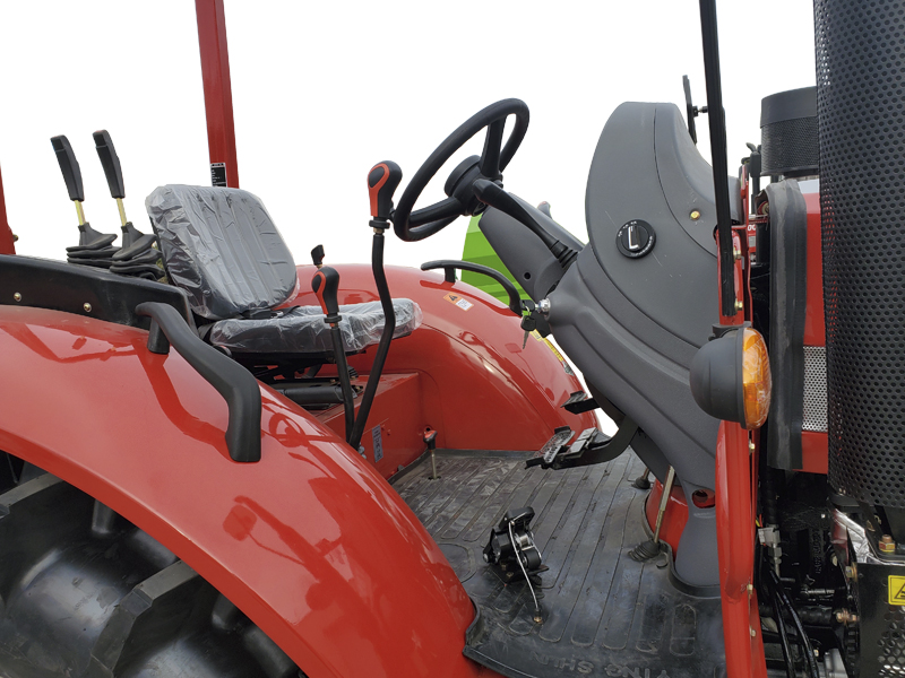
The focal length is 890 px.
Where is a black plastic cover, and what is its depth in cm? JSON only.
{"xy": [786, 320], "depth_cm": 135.6}
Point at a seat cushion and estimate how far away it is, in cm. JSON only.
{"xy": [315, 329], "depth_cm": 217.6}
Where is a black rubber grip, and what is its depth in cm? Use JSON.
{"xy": [214, 375], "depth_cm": 136.8}
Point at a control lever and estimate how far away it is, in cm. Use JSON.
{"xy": [378, 224], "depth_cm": 182.1}
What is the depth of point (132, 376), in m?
1.459
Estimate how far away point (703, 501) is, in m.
1.623
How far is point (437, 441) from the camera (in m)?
2.661
